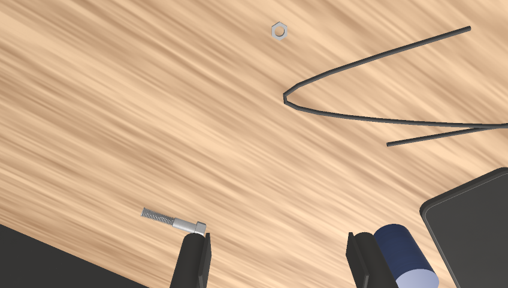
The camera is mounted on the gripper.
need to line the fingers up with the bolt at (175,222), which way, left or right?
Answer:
left
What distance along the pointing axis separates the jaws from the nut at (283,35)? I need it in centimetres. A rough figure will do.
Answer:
about 10cm
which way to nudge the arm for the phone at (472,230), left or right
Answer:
right
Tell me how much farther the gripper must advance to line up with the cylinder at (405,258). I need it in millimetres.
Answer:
about 68mm
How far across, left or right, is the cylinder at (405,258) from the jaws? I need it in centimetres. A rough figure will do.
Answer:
right 10cm
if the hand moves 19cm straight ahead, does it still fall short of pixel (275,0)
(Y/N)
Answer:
N
